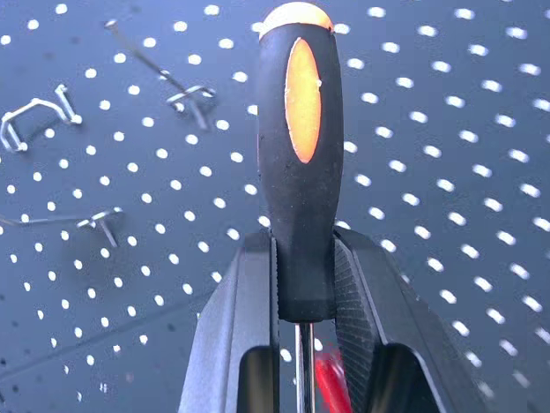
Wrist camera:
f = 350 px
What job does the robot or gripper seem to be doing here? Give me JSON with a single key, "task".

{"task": "gripping a screwdriver in front of a pegboard, possibly taking it down or hanging it up"}

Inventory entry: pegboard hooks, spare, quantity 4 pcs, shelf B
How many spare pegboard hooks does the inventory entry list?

4 pcs

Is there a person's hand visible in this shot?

No, there is no hand in view.

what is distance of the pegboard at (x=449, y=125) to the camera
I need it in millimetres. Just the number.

199

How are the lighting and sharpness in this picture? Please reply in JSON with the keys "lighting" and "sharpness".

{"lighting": "bright, with a slightly hazy look", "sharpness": "main subject fairly clear, background softer"}

